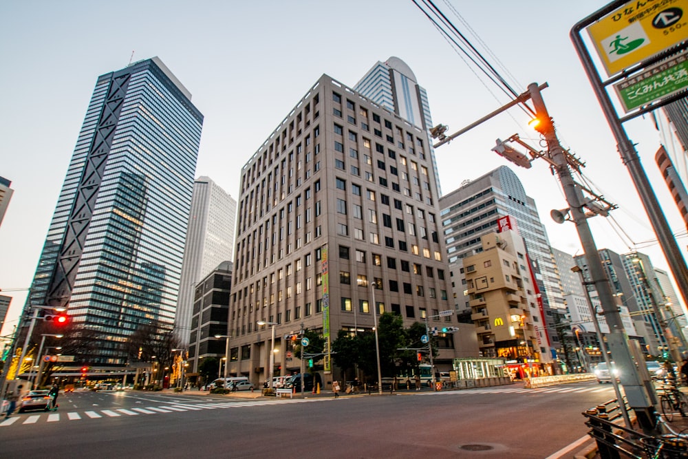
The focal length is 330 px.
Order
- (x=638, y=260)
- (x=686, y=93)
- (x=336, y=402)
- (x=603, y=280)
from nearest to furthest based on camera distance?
(x=686, y=93) → (x=603, y=280) → (x=336, y=402) → (x=638, y=260)

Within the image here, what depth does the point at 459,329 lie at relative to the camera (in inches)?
2154

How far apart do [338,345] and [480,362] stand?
1920 centimetres

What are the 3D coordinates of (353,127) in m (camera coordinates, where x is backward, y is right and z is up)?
(-57.75, 1.74, 17.71)

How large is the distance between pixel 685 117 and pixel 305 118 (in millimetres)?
52654

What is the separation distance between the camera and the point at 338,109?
189 feet

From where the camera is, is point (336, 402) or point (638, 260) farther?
point (638, 260)

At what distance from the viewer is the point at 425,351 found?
1473 inches

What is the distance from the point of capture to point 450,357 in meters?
51.5

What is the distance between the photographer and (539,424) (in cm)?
992

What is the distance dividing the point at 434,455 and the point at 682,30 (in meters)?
9.48

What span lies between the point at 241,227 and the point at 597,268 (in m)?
71.0

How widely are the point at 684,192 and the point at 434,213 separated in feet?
117

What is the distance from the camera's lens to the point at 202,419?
1427cm

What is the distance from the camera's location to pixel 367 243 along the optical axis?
49.2m

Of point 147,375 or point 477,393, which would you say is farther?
point 147,375

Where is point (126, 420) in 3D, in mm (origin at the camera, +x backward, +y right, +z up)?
(-14977, -9793, -8598)

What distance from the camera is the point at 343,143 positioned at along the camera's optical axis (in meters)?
54.8

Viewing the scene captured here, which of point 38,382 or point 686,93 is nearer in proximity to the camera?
point 686,93

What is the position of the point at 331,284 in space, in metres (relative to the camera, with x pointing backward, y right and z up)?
(-43.12, -1.56, -7.15)

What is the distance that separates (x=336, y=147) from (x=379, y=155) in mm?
9071

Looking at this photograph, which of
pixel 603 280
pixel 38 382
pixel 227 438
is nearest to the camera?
pixel 603 280

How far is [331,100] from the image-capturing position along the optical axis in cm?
5688
